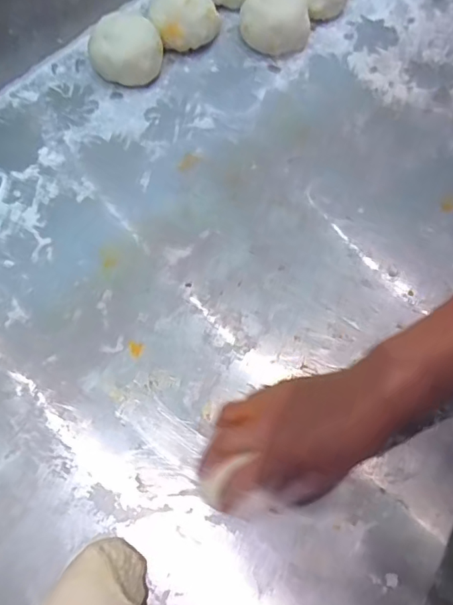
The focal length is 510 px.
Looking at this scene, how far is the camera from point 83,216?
0.502m

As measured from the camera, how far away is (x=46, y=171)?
0.521 m

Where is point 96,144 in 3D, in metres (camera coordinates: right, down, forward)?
(-0.131, -0.159, 0.536)

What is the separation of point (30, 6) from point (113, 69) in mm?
88

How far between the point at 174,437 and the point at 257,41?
416 mm

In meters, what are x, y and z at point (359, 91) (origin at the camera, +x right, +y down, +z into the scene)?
(0.141, -0.223, 0.561)

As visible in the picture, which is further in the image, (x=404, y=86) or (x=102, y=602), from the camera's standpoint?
(x=404, y=86)

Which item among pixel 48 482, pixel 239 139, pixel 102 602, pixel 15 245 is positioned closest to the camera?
pixel 102 602

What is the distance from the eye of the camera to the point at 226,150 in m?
0.532

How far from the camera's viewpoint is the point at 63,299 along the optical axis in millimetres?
469

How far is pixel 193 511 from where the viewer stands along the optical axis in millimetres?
401

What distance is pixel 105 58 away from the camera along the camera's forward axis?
0.542 meters

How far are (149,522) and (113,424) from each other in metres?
0.085

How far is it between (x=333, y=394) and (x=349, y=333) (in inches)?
4.86

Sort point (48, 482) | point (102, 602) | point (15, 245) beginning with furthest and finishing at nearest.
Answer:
point (15, 245), point (48, 482), point (102, 602)

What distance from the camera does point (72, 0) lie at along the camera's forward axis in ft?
1.798

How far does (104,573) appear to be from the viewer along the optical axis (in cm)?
35.7

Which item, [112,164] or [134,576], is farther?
[112,164]

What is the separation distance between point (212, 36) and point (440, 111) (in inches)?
9.99

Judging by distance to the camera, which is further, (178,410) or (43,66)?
(43,66)

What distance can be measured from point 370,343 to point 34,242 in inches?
12.80

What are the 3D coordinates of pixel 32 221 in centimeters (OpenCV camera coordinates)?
(-18.4, -7.6, 50.0)

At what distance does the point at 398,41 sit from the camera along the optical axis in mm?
589
